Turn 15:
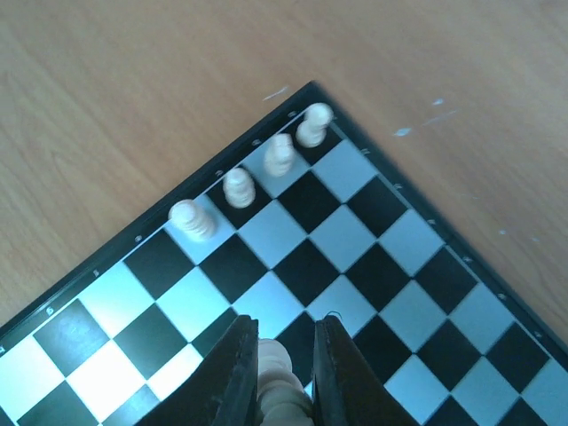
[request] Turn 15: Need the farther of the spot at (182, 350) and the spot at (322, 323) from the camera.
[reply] the spot at (182, 350)
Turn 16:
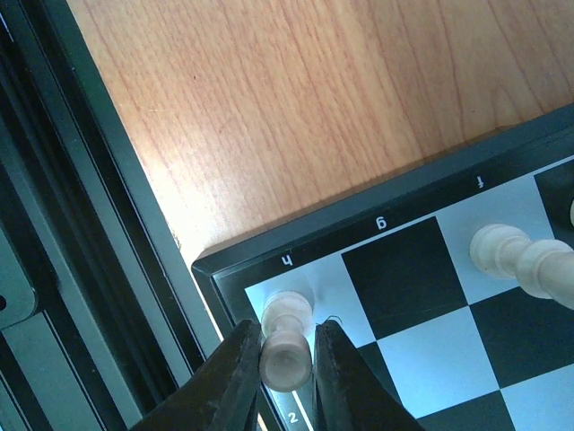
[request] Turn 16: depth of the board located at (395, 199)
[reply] Looks like 10.8 cm.
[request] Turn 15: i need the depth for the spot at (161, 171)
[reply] About 23.7 cm from the camera.
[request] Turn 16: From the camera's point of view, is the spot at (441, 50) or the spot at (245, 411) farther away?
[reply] The spot at (441, 50) is more distant.
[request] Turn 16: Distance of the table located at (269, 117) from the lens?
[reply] Estimated at 12.2 cm.
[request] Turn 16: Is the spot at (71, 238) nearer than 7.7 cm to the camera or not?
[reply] no
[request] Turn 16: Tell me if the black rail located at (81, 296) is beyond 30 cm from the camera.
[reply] no
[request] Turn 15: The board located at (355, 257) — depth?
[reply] I'd say 22.0 cm.
